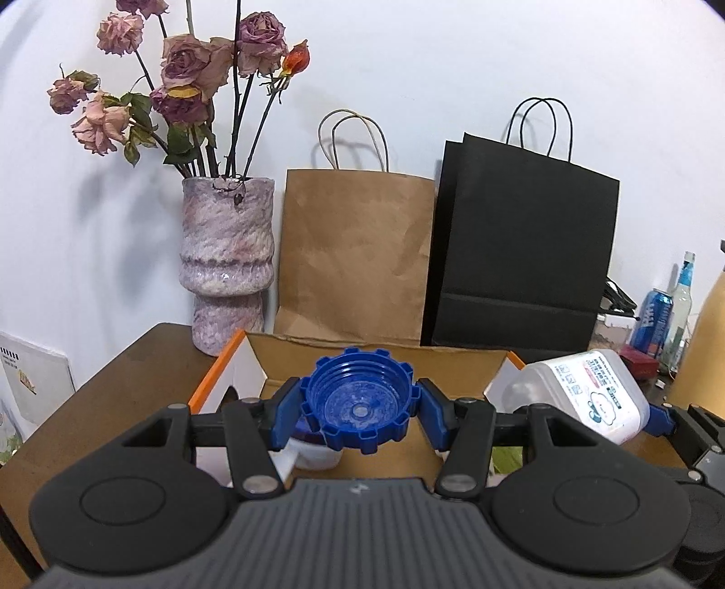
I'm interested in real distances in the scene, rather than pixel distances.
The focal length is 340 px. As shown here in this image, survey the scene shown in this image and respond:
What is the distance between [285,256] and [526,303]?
1.092 ft

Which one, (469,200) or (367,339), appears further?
(367,339)

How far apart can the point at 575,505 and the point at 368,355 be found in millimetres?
117

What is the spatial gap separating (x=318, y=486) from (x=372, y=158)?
470 millimetres

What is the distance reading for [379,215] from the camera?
0.423m

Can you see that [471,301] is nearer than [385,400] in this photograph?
No

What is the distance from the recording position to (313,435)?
0.726 ft

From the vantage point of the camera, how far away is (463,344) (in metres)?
0.421

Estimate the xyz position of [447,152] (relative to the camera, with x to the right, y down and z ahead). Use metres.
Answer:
(0.121, -0.208, 0.428)

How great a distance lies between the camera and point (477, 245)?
15.30 inches

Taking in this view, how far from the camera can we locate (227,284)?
38.8cm

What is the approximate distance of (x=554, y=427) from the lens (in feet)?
0.275

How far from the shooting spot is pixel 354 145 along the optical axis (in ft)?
1.485

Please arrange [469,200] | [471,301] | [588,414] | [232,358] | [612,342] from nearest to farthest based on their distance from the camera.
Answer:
[588,414], [232,358], [469,200], [471,301], [612,342]

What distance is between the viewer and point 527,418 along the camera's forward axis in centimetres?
9.2

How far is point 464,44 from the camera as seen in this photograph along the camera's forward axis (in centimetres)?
39.3

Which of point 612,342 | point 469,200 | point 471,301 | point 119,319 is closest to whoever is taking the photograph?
point 469,200

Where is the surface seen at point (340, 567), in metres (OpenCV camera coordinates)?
(-0.003, 0.039, 0.038)

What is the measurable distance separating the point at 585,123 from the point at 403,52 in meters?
0.328

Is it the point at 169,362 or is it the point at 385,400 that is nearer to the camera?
the point at 385,400

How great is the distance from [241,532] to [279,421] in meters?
0.062

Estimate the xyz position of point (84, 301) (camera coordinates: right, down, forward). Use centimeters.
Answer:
(-57.2, -0.2, 52.9)

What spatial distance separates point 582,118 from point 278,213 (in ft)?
1.750
